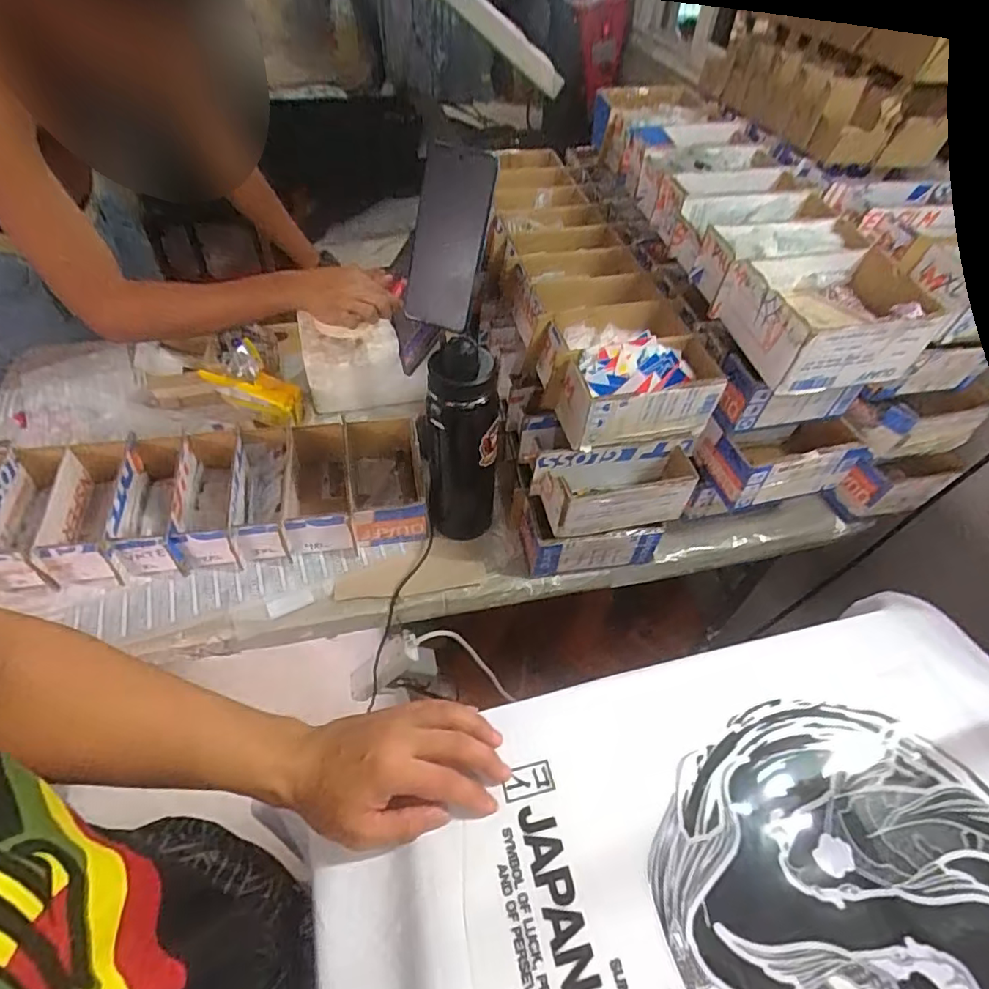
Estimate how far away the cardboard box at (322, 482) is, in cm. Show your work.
Edge pixels: (307, 425), (317, 554)
True span ≈ 16.4 cm
Apparent span = sqrt((317 - 307)^2 + (554 - 425)^2) = 129 px
Focal length ≈ 560 px
Distance = focal length * true span / apparent span = 560 * 16.4 / 129 = 71.2 cm
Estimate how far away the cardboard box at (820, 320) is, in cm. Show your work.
Edge pixels: (728, 332), (947, 310)
True span ≈ 22.9 cm
Apparent span = sqrt((947 - 728)^2 + (332 - 310)^2) = 220 px
Distance = focal length * true span / apparent span = 560 * 22.9 / 220 = 58.3 cm
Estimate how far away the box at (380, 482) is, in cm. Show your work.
Edge pixels: (380, 419), (391, 543)
True span ≈ 16.3 cm
Apparent span = sqrt((391 - 380)^2 + (543 - 419)^2) = 124 px
Distance = focal length * true span / apparent span = 560 * 16.3 / 124 = 73.6 cm
